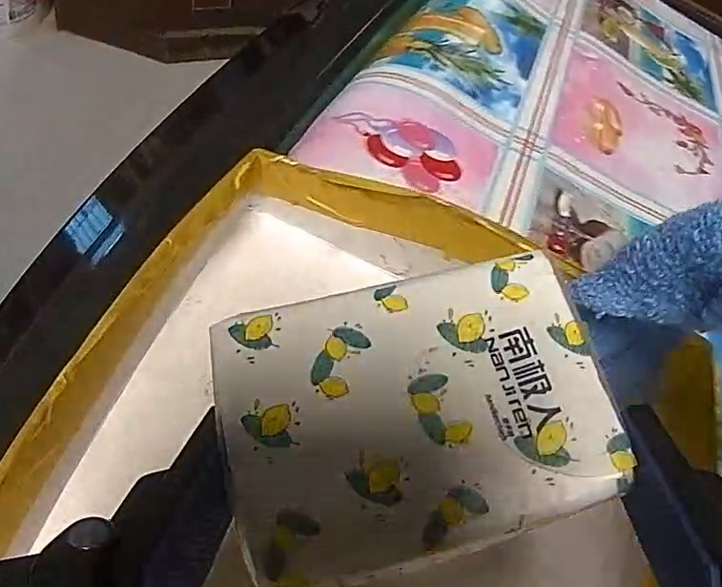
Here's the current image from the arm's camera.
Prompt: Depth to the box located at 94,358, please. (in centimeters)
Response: 15.3 cm

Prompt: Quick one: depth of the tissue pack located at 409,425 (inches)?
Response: 4.0 in

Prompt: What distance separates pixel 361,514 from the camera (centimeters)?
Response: 9.5 cm

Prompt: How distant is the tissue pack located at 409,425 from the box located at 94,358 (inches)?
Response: 3.8 in

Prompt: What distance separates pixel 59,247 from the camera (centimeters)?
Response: 21.7 cm

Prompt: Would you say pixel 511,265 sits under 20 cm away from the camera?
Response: Yes

